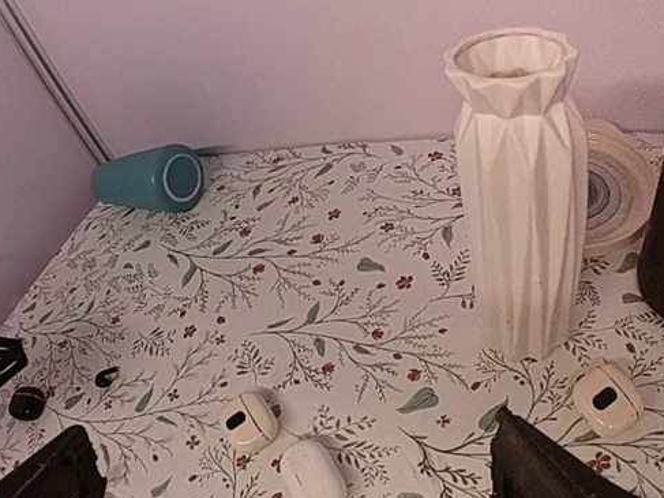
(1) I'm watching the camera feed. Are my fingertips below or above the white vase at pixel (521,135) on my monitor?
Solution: below
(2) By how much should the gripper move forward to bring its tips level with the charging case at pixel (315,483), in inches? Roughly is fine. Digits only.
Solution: 5
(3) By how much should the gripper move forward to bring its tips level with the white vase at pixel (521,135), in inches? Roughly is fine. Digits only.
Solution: 5
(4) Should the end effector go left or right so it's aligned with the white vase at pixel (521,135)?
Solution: right
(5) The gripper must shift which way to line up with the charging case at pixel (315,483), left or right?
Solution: right
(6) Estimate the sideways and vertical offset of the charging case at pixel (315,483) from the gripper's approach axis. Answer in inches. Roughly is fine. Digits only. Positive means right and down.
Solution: (1, 8)
